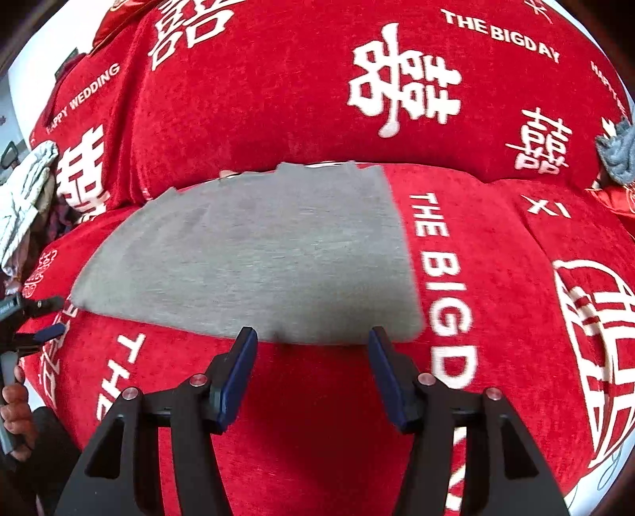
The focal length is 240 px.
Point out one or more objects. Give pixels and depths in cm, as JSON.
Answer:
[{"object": "red cover", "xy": [277, 99], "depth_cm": 32.0}, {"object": "grey garment", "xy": [254, 254], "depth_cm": 22.0}]

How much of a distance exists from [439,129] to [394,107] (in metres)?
0.09

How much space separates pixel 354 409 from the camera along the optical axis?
4.94 inches

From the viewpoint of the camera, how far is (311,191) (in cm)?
29.4

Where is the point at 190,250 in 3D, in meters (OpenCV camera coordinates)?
(-0.130, -0.022, 0.240)

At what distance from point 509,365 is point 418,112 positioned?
36.7cm

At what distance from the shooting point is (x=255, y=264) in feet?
0.69

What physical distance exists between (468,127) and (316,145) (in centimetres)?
27.6

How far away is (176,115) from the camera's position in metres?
0.34

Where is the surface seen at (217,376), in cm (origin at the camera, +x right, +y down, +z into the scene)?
(-3.4, 3.8, 7.8)

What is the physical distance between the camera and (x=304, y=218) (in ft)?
0.81

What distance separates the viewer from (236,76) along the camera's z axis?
301 millimetres

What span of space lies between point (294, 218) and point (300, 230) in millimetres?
26

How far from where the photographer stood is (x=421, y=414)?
0.06 m

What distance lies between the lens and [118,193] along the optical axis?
468 mm

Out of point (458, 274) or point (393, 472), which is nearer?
point (393, 472)

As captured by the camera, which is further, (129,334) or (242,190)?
(242,190)

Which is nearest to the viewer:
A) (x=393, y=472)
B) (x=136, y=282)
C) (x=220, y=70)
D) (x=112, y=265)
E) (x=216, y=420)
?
(x=216, y=420)
